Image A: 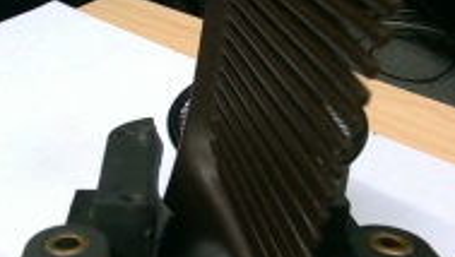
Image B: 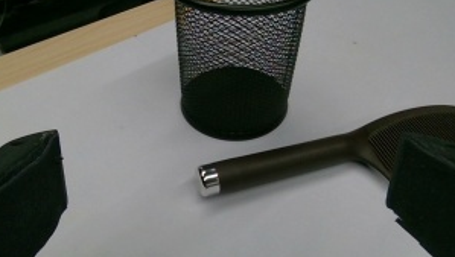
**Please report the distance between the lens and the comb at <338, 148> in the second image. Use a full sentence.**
In camera coordinates, the comb at <338, 148> in the second image has a depth of 21.6 centimeters.

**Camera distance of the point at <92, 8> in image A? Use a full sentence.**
In camera coordinates, the point at <92, 8> in image A has a depth of 62.2 centimeters.

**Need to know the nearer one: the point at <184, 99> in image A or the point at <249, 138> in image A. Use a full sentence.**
Depth-wise, of the point at <184, 99> in image A and the point at <249, 138> in image A, the nearer is the point at <249, 138> in image A.

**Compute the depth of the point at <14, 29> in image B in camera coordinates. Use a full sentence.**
The estimated depth of the point at <14, 29> in image B from the camera is 160.2 centimeters.

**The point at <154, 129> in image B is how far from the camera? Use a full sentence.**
Judging by eye, the point at <154, 129> in image B is 24.3 centimeters from the camera.

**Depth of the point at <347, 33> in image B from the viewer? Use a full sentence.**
Judging by eye, the point at <347, 33> in image B is 34.7 centimeters from the camera.

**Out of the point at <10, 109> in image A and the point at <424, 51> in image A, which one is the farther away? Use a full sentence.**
Comparing how far the point at <10, 109> in image A and the point at <424, 51> in image A are from the camera, the farther is the point at <424, 51> in image A.

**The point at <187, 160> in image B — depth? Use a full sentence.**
The distance between the lens and the point at <187, 160> in image B is 22.3 centimeters.

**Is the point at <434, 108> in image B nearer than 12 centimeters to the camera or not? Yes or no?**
No.

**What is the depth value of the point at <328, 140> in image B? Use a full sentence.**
The range from the camera to the point at <328, 140> in image B is 21.8 centimeters.

